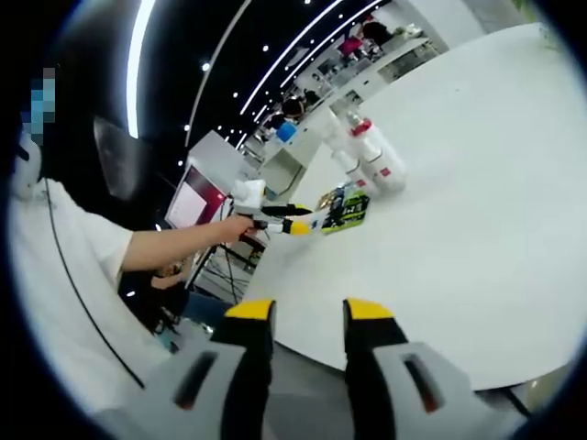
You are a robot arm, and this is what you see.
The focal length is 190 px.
What's the difference between how far point (365, 99) is and how far point (210, 194) is from the camera? Reply in plain English.
Answer: 1.254 m farther.
Which of point (392, 151) and point (218, 152) is at the front, depth-wise? Reply in plain English.
Answer: Point (392, 151) is in front.
Say the depth of point (261, 223). Reply in plain English.
Answer: Roughly 0.428 m from the viewpoint.
Is point (326, 137) less than 0.6 m from the camera?
Answer: yes
Camera distance of point (306, 76)? Reply in plain English.
Answer: It's 4.630 m away.
Please determine how far apart point (210, 194) and point (306, 76) are. Reply in plain English.
Answer: They're about 5.623 m apart.
